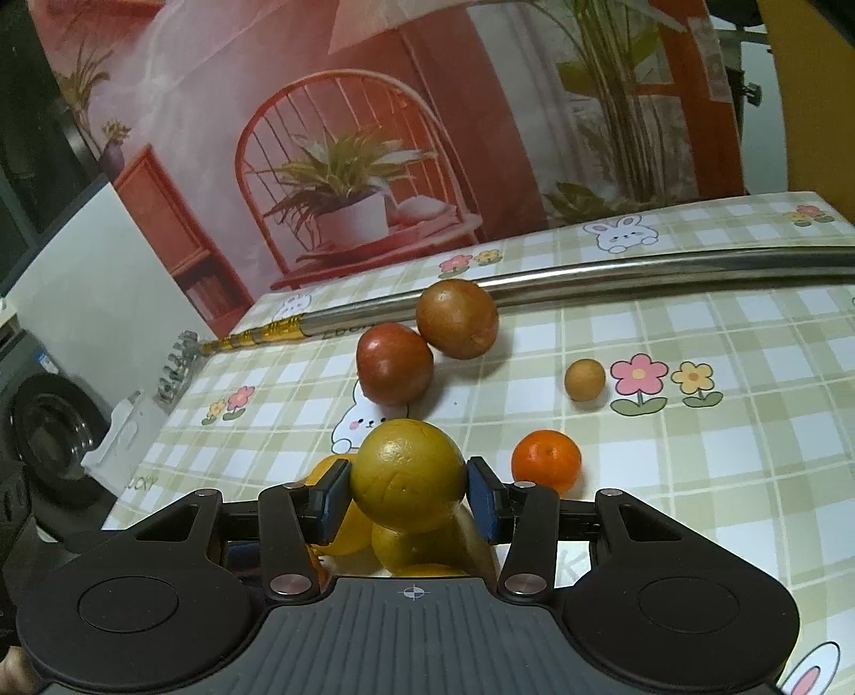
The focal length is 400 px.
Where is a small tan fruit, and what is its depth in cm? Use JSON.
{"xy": [585, 378], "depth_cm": 23.3}
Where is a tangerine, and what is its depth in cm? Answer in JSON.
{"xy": [545, 459], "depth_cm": 19.7}
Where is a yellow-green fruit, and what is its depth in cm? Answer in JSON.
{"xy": [408, 475], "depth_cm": 12.4}
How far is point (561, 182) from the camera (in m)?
0.565
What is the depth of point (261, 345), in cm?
52.6
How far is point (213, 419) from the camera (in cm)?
43.7
